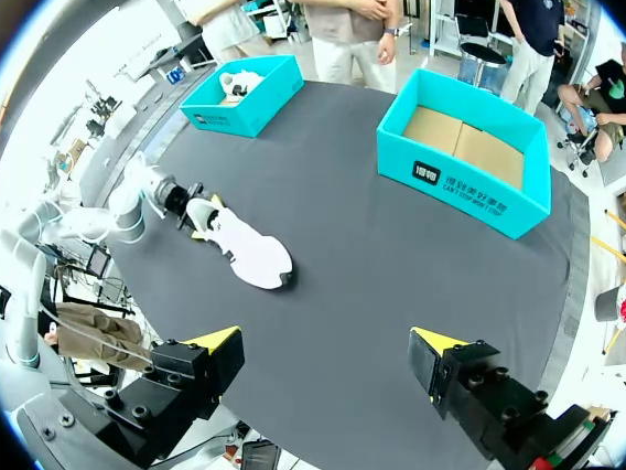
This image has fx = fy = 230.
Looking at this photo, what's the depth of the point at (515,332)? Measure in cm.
30.9

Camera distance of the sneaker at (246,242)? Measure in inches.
18.1

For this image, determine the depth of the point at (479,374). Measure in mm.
58

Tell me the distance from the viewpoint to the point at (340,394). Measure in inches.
14.5

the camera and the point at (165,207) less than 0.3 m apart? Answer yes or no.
No.

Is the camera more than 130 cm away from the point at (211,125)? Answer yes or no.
No.

